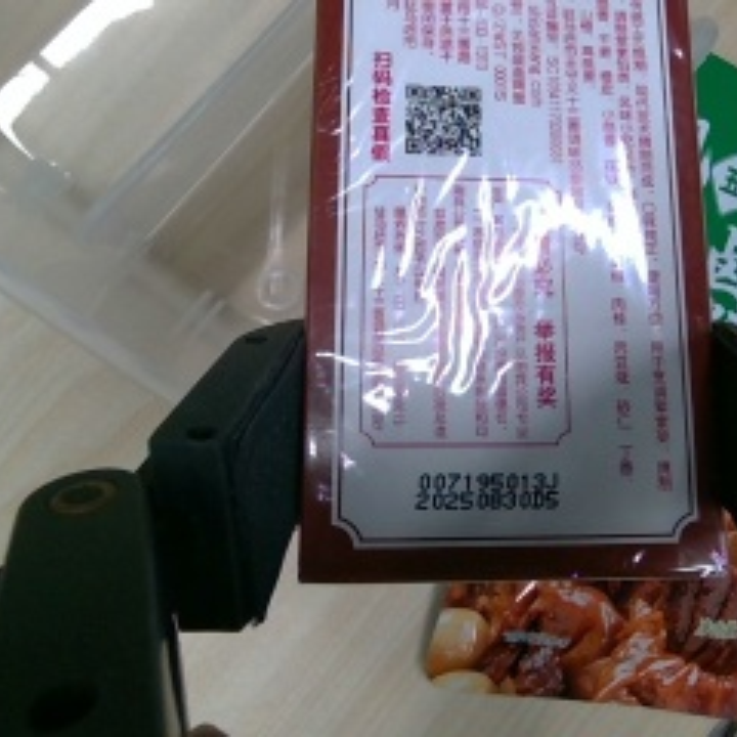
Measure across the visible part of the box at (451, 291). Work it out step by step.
Real size ≈ 5.3 cm
Opposite edges: (308, 291), (704, 291)
Apparent size = 704 - 308 = 396 px
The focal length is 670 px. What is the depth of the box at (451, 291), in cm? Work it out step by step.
Depth = focal length * real size / apparent size = 670 * 5.3 / 396 = 9.0 cm
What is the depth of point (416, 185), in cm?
8.8
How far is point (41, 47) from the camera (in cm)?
17.4
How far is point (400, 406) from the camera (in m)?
0.08
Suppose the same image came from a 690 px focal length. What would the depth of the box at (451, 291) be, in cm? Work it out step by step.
Depth = focal length * real size / apparent size = 690 * 5.3 / 396 = 9.2 cm
